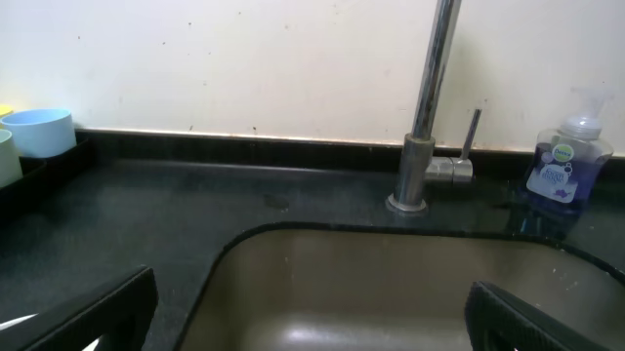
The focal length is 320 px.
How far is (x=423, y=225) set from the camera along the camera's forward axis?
36.7cm

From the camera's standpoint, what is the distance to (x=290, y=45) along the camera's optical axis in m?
0.430

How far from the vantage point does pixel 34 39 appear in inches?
17.15

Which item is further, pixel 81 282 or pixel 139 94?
pixel 139 94

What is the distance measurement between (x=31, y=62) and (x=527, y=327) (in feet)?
2.027

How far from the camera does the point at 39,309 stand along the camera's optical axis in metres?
0.261

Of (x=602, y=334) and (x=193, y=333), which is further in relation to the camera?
(x=602, y=334)

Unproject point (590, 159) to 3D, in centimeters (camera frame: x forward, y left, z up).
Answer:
(37.9, -33.3, 2.4)

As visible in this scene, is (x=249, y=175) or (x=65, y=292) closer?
(x=65, y=292)

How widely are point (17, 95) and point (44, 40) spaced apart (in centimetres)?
10.1

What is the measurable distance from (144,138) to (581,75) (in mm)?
631

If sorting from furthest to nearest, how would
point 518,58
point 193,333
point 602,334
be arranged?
point 518,58 > point 602,334 > point 193,333

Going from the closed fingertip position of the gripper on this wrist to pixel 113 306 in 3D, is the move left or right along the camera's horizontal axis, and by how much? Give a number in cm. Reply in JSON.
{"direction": "left", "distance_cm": 4.9}

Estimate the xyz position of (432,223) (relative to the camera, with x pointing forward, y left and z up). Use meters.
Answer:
(0.371, -0.139, -0.052)

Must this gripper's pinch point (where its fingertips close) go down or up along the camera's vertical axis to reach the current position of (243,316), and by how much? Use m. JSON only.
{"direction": "down", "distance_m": 0.114}

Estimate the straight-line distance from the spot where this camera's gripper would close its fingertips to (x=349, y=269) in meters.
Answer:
0.284

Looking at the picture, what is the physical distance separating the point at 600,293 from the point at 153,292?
41.6 cm

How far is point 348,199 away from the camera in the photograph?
0.409 m

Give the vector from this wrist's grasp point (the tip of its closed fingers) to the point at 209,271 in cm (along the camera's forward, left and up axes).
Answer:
(19.4, 9.5, -5.5)

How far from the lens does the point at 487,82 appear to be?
441mm

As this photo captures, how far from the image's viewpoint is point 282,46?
1.413 ft

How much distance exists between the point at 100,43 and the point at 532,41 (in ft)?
1.916

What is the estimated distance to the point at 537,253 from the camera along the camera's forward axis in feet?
1.177

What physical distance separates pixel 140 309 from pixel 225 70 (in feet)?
1.354

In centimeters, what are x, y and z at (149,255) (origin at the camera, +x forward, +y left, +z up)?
(31.5, 16.2, -7.6)

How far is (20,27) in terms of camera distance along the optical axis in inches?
16.89

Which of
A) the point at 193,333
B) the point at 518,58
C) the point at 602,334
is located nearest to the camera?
the point at 193,333
